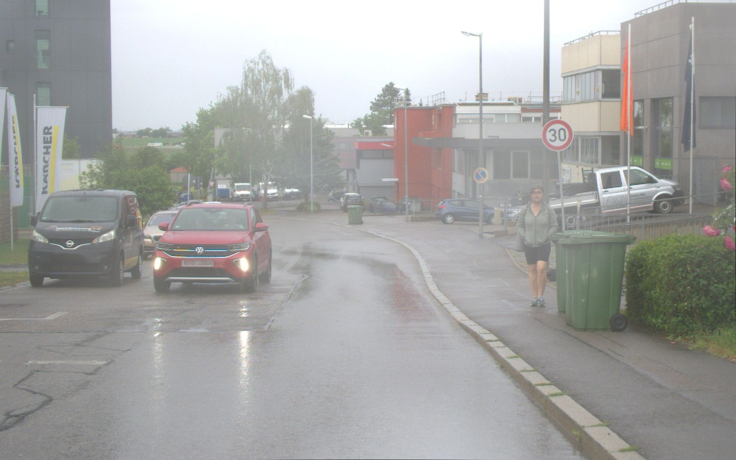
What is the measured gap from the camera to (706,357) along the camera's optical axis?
11897mm

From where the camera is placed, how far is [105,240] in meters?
24.1

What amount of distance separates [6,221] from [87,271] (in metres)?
27.5

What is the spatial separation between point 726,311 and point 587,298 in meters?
1.59

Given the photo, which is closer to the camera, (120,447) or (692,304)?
(120,447)

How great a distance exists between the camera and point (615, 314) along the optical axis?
14.2 m

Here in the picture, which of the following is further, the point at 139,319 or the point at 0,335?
the point at 139,319

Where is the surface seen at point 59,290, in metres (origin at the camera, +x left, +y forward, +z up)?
(5.26, 22.58, -1.11)

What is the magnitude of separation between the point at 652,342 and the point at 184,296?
32.1 ft

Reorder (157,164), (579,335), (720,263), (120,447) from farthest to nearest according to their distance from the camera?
1. (157,164)
2. (579,335)
3. (720,263)
4. (120,447)

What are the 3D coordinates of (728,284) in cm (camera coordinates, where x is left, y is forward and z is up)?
(-365, 1321, -59)

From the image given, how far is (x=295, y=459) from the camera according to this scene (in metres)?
7.84

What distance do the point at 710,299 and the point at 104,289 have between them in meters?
12.5

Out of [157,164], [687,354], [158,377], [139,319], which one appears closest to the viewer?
[158,377]

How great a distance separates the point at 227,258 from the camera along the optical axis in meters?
22.6

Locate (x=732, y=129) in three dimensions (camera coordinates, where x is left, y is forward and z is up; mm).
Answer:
(-13990, 50105, 3640)

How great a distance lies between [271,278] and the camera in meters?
23.6

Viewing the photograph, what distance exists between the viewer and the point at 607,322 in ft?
46.6

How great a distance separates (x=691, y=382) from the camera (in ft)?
33.0

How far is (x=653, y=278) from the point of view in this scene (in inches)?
582

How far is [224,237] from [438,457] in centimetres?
1540

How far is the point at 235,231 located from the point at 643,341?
11132 mm

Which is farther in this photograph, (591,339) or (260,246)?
(260,246)
